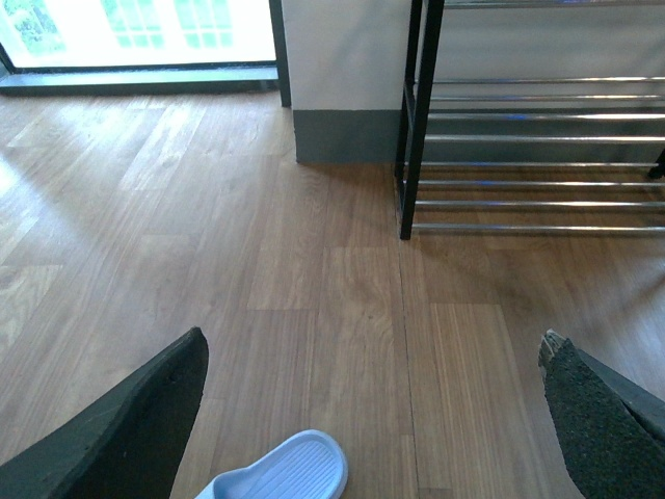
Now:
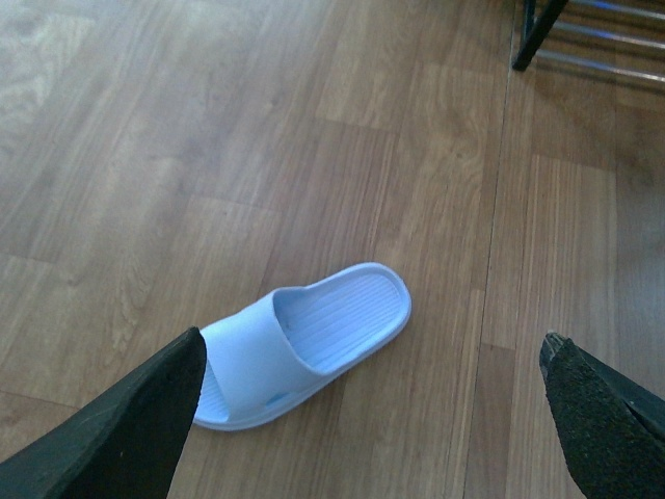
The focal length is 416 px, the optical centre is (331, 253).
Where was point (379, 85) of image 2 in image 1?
[297, 273]
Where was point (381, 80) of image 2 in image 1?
[298, 269]
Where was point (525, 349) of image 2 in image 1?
[459, 485]
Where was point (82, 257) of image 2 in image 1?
hidden
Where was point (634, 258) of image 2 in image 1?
[534, 375]
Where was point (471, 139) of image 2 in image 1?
[378, 302]
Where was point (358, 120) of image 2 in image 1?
[283, 304]
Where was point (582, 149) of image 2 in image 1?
[469, 291]
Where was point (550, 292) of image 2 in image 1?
[470, 423]
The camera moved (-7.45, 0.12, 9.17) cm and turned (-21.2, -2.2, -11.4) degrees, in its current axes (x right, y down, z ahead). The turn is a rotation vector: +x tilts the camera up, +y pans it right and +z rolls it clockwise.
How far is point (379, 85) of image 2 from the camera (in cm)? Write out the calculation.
Match in image 1: (297, 273)
Lens distortion: small
Corrected for the turn = (297, 273) rotated by (21.2, 2.2, 11.4) degrees = (324, 109)
Shift in x = 324 − 379 = -55 px
Pixels from centre = 324 − 331 = -7 px
Depth = (focal length × move right − pixels from centre × move ahead) ÷ shift = (416 × (-7.45) − (-7) × 9.17) ÷ (-55) = (-3099.2 − (-64.19)) ÷ (-55) = -3035.01 ÷ (-55) = 55.2 cm
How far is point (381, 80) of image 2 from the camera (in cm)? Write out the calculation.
Match in image 1: (298, 269)
Lens distortion: small
Corrected for the turn = (298, 269) rotated by (21.2, 2.2, 11.4) degrees = (326, 105)
Shift in x = 326 − 381 = -55 px
Pixels from centre = 326 − 331 = -5 px
Depth = (focal length × move right − pixels from centre × move ahead) ÷ shift = (416 × (-7.45) − (-5) × 9.17) ÷ (-55) = (-3099.2 − (-45.85)) ÷ (-55) = -3053.35 ÷ (-55) = 55.5 cm
